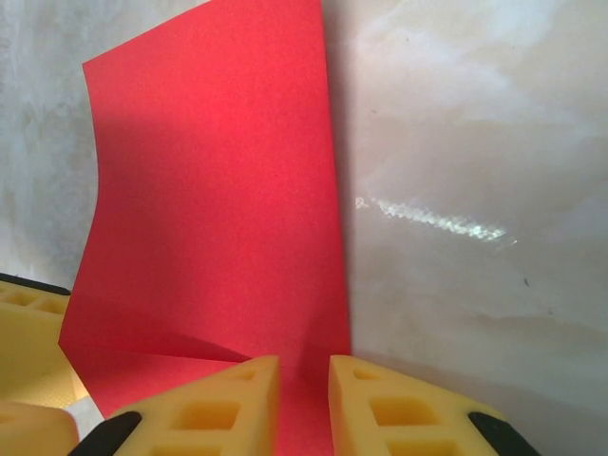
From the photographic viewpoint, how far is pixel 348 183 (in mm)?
92

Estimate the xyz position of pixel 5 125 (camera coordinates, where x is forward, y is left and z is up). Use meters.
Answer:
(0.224, 0.181, 0.064)

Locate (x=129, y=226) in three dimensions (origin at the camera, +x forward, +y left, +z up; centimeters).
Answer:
(13.3, 6.2, 0.2)

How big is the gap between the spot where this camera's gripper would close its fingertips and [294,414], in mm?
14

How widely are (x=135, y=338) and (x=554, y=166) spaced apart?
11.9 cm

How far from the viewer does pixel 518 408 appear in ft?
0.23

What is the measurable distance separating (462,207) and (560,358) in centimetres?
3.3

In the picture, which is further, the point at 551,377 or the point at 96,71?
the point at 96,71

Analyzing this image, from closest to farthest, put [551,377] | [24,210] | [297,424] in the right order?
1. [551,377]
2. [297,424]
3. [24,210]

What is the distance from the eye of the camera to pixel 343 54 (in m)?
0.09

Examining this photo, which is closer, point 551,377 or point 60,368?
point 551,377

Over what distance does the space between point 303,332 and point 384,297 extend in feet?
0.08

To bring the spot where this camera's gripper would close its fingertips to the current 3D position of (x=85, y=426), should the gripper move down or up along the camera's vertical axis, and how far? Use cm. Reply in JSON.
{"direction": "down", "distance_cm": 5.5}

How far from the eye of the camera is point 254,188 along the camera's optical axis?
0.339 feet

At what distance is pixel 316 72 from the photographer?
0.09 meters

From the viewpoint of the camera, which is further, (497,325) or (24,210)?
(24,210)

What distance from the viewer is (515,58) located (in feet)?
0.23

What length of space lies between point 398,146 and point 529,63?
1.13 inches

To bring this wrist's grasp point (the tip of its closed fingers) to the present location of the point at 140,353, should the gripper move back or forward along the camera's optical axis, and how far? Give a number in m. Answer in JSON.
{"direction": "forward", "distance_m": 0.021}

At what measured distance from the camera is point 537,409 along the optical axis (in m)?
0.07

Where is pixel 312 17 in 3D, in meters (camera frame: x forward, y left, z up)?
(0.092, -0.002, 0.053)

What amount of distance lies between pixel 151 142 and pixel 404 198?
0.292ft

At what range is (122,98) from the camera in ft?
0.44

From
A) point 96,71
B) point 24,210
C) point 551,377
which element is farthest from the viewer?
point 24,210

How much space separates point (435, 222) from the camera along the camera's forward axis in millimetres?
80

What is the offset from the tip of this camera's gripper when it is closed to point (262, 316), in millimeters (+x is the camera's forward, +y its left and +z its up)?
(9, 12, 12)

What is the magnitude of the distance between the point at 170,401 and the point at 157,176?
0.08 meters
